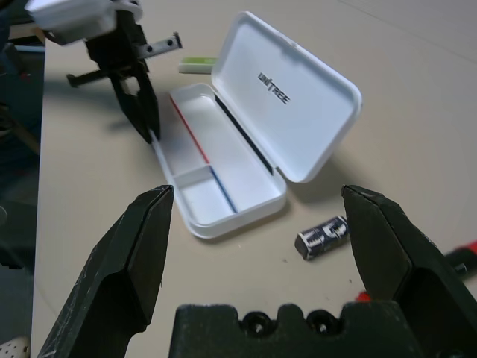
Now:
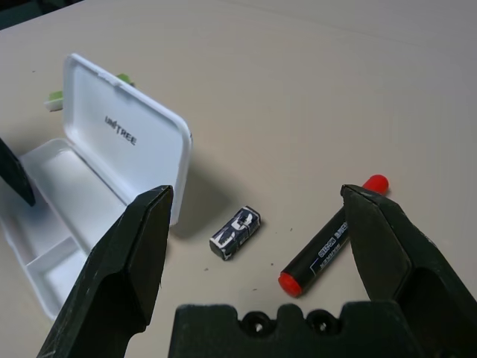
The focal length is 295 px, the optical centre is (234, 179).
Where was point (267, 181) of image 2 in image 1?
[396, 176]
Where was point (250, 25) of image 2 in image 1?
[396, 28]
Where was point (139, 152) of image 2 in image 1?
[289, 111]
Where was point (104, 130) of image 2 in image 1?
[255, 84]
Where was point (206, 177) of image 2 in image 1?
[335, 155]
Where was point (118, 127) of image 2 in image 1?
[271, 84]
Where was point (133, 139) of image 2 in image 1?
[285, 98]
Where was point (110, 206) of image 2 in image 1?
[242, 154]
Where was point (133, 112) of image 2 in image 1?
[296, 74]
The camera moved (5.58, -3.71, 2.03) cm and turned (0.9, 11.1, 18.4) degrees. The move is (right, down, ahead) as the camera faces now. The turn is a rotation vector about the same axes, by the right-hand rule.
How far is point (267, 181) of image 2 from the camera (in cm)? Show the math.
In image 1: (396, 176)
Lens distortion: small
Without the rotation = (396, 176) rotated by (-0.9, -11.1, -18.4) degrees = (321, 142)
Parallax in x = 321 - 267 = 54 px
Pixels from centre = 321 - 234 = 87 px
Depth = (focal length * move right - pixels from centre * move ahead) / parallax = (295 * 5.58 - 87 * 2.03) / 54 = (1646.1 - 176.61) / 54 = 1469.49 / 54 = 27.2 cm
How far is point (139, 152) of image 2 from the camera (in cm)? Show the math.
In image 1: (289, 111)
Lens distortion: small
Without the rotation = (289, 111) rotated by (-0.9, -11.1, -18.4) degrees = (209, 112)
Parallax in x = 209 - 139 = 70 px
Pixels from centre = 209 - 234 = -25 px
Depth = (focal length * move right - pixels from centre * move ahead) / parallax = (295 * 5.58 - (-25) * 2.03) / 70 = (1646.1 - (-50.75)) / 70 = 1696.85 / 70 = 24.2 cm
